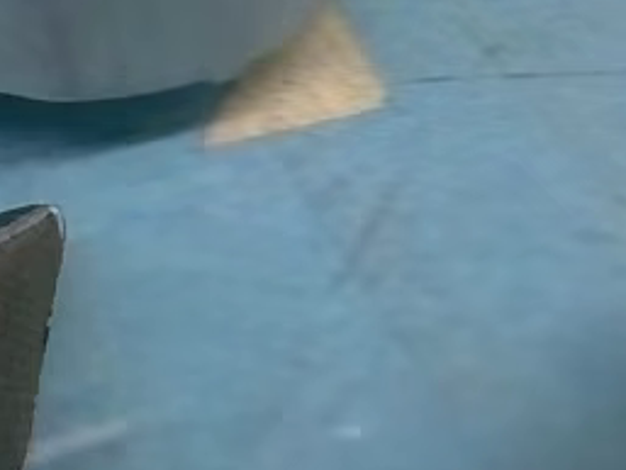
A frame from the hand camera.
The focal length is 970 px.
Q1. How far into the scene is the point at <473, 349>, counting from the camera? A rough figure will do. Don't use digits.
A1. eleven centimetres

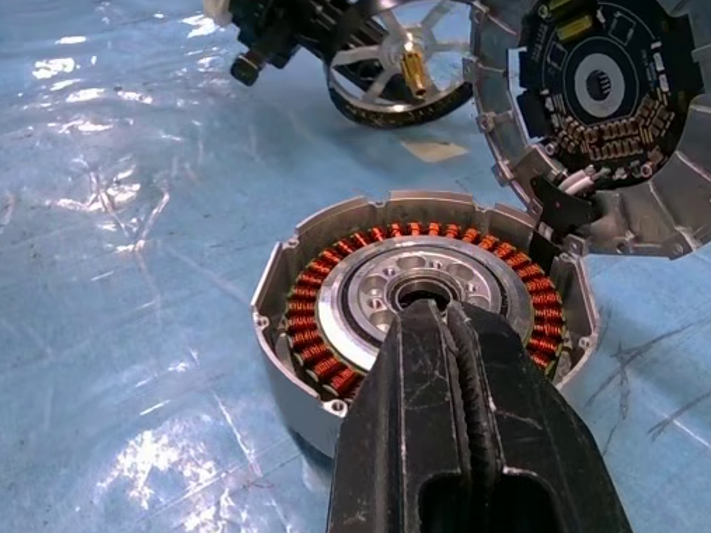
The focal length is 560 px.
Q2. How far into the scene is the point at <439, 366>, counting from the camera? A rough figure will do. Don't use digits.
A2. eight centimetres

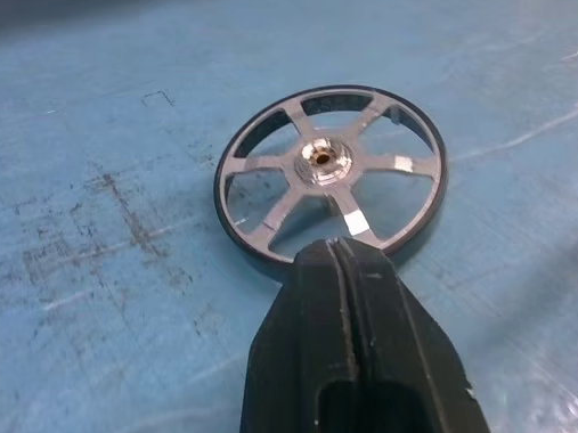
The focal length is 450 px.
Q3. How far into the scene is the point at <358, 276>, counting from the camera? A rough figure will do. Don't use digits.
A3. eight centimetres

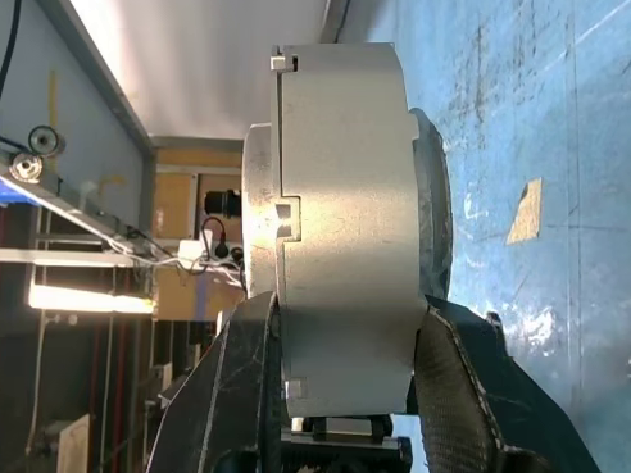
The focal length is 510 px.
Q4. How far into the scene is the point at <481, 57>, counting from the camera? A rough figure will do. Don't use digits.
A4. twenty-eight centimetres

